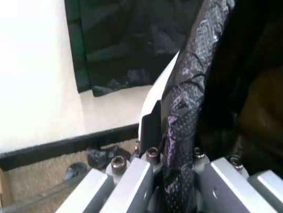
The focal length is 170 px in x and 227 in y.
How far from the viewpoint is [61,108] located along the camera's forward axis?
448 millimetres

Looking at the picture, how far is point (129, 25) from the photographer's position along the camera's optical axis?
0.35 metres

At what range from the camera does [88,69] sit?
14.48 inches

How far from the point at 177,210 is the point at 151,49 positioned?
0.34 metres

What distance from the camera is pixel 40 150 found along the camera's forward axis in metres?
0.48

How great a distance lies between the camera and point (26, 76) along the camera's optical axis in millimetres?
372

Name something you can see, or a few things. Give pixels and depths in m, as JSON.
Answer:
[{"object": "bag", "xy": [185, 114], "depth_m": 0.080}]

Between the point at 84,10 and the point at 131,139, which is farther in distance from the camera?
the point at 131,139

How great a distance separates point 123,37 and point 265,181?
330 millimetres

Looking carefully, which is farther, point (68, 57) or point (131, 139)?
point (131, 139)

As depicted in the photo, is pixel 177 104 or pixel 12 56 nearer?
pixel 177 104

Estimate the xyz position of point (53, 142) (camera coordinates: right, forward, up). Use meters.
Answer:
(-0.252, 0.496, -0.076)

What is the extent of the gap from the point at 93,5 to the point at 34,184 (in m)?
0.39

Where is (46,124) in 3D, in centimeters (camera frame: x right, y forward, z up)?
(-24.9, 45.7, -3.5)

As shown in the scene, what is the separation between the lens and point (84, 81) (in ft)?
1.25

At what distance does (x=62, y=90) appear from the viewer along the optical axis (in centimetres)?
42.2

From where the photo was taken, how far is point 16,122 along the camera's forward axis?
0.42m
